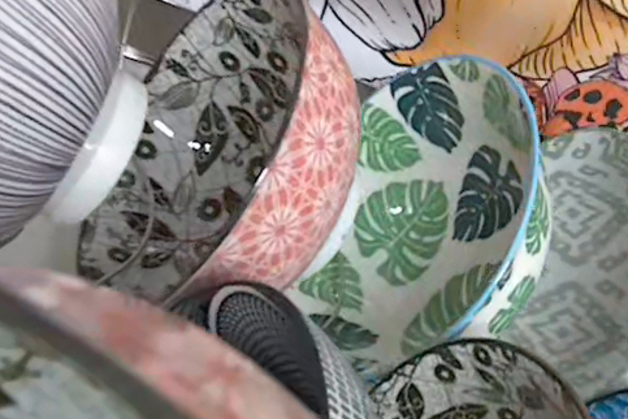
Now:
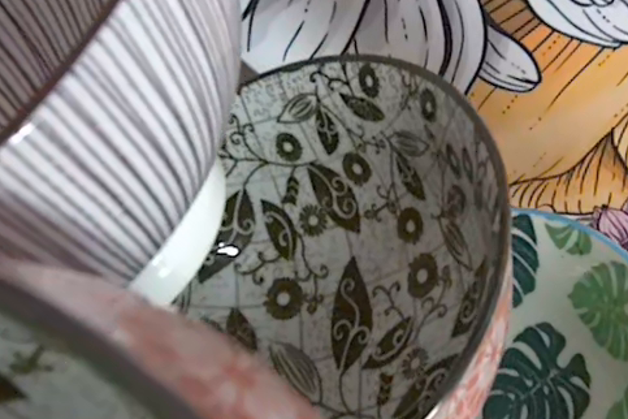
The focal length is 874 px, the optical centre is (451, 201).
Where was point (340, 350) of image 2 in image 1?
hidden
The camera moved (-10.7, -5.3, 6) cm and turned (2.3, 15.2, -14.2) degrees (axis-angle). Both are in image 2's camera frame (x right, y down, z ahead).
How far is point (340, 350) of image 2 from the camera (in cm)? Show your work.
Match in image 1: hidden, so can't triangulate
Depth by eye ≈ 22.3 cm
